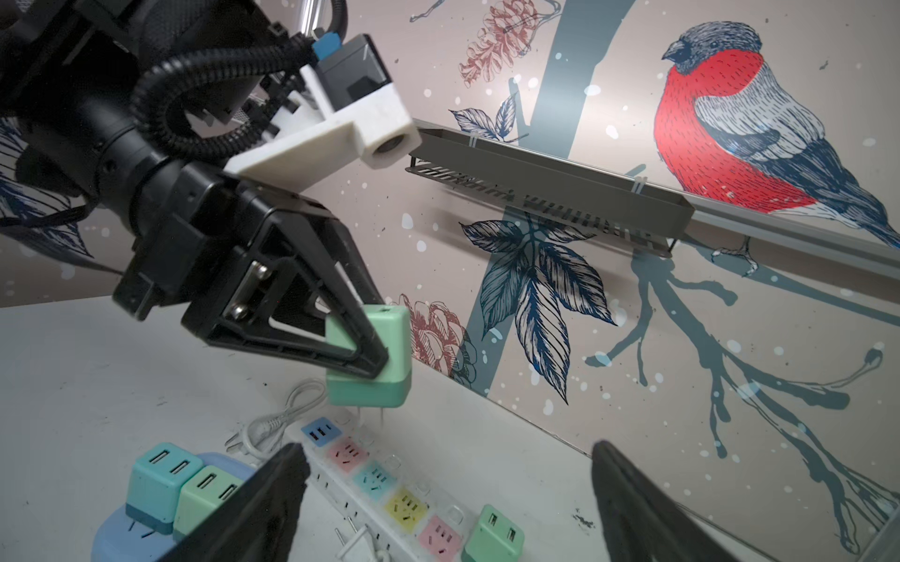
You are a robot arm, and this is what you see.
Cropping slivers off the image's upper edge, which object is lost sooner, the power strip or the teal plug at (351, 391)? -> the teal plug
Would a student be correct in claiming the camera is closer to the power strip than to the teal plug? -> no
